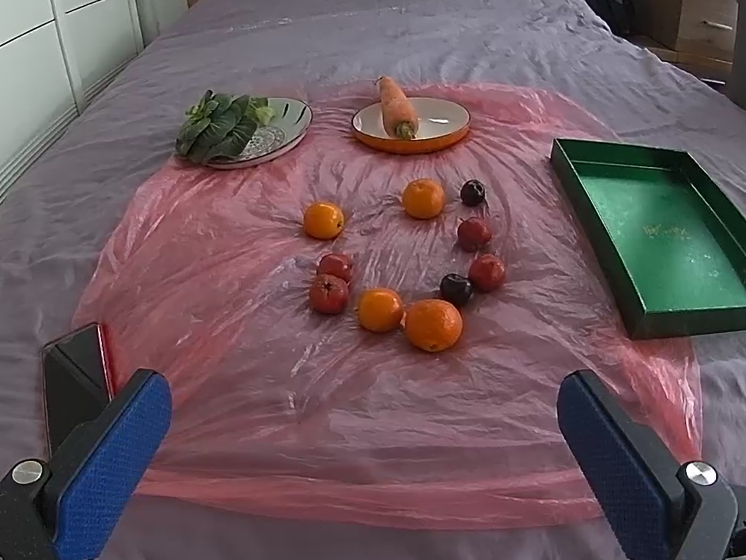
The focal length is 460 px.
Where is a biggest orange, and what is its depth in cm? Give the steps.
Location: (434, 321)
Edge pixels: (403, 325), (462, 325)
Size in the image = 462 - 403 = 59 px
Real size: about 4.6 cm
Depth = focal length * real size / size in the image = 460 * 4.6 / 59 = 35.9 cm
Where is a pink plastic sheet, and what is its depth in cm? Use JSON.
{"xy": [301, 415], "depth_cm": 30.7}
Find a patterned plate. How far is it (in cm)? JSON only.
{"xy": [297, 121], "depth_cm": 69.1}
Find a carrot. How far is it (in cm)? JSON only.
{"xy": [401, 121], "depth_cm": 59.8}
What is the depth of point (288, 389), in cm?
32.5
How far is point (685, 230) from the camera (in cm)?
43.5
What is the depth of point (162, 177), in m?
0.544
